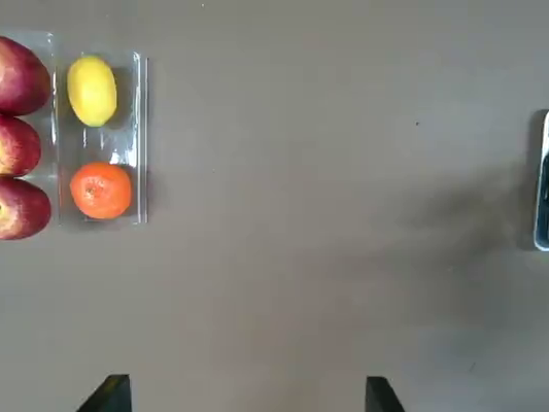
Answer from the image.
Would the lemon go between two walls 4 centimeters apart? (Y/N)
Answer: N
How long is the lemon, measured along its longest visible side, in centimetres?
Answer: 8.3
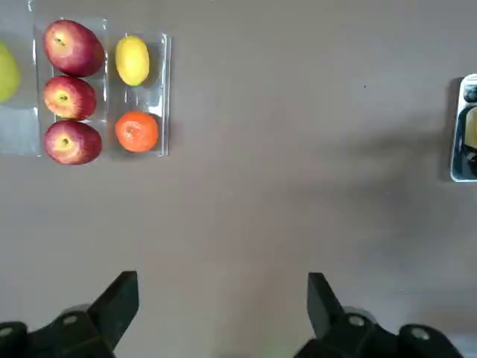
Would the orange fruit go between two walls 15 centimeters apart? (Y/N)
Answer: Y
